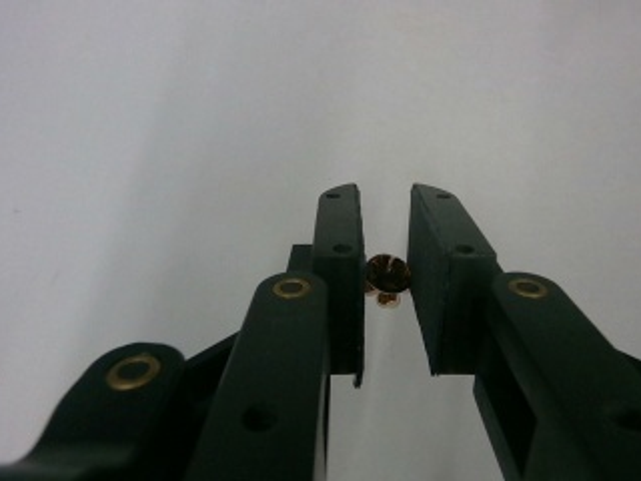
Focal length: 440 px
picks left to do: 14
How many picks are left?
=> 14 picks
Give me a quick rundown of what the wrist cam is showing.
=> Two dark gripper fingers reach in from the bottom of the frame over a plain, pale surface. A small, shiny copper-coloured object with a round top sits between the fingertips. Nothing else stands out on the surface.
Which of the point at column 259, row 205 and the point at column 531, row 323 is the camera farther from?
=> The point at column 259, row 205.
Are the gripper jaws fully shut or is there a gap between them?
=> There's a gap between the jaws, with a small shiny object in it.
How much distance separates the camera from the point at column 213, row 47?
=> I'd say 7 in.
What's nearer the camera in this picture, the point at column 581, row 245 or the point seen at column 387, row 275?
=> The point seen at column 387, row 275 is closest.
